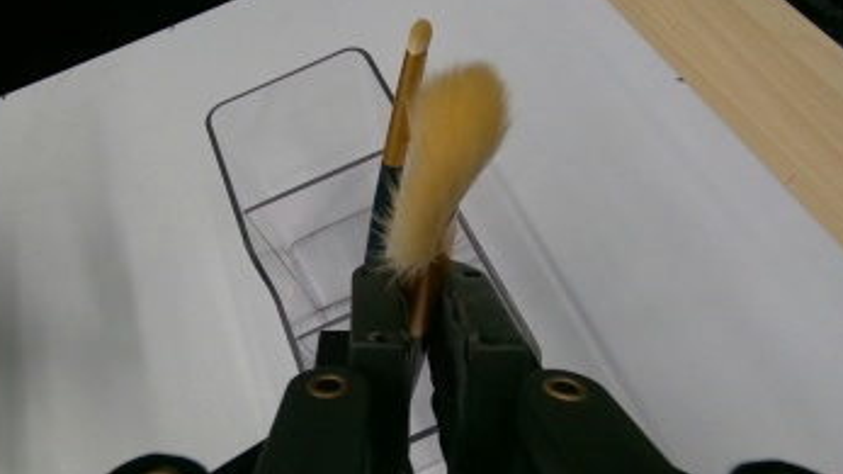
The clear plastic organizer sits 8.1 inches from the camera.
